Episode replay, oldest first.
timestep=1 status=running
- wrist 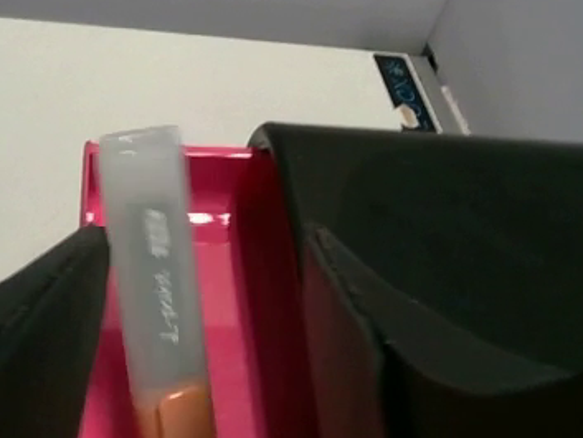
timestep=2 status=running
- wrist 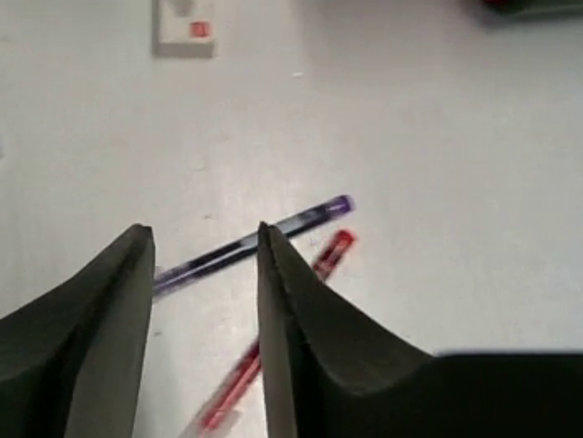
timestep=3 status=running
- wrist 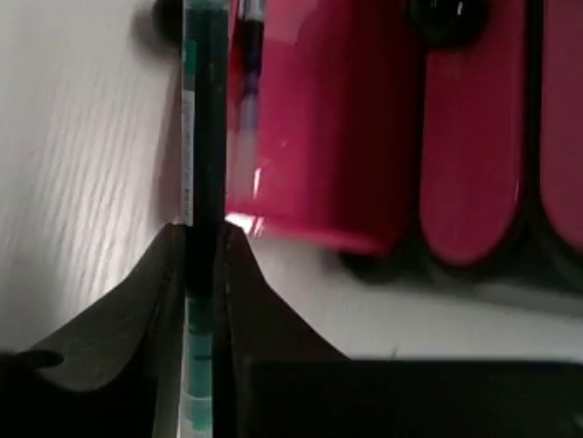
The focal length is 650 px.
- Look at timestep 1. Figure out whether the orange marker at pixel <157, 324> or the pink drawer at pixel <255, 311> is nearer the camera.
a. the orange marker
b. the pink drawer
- a. the orange marker
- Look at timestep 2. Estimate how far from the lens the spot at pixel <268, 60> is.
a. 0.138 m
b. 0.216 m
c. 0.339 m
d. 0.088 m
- c. 0.339 m
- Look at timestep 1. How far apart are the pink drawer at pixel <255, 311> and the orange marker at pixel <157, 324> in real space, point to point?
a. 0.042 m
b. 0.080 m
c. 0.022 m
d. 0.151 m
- b. 0.080 m
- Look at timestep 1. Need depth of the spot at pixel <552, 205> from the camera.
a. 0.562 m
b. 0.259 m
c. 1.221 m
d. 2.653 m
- b. 0.259 m
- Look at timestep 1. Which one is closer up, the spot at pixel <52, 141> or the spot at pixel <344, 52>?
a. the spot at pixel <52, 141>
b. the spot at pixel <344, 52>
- a. the spot at pixel <52, 141>
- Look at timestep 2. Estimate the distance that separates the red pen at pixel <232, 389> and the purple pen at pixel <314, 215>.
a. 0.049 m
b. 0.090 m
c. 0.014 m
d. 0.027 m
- b. 0.090 m
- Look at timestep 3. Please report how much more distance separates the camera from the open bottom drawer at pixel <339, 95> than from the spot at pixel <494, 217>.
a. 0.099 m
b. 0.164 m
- a. 0.099 m
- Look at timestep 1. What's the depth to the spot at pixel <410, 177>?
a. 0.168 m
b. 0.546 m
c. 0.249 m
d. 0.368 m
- c. 0.249 m
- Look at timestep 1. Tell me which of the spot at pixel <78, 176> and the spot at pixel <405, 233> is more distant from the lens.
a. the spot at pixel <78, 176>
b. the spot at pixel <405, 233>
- a. the spot at pixel <78, 176>
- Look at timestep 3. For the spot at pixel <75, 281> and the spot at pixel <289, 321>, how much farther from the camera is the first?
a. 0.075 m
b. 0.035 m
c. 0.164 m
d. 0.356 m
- c. 0.164 m
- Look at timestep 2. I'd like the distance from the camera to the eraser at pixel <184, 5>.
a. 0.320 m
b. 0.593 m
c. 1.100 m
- a. 0.320 m
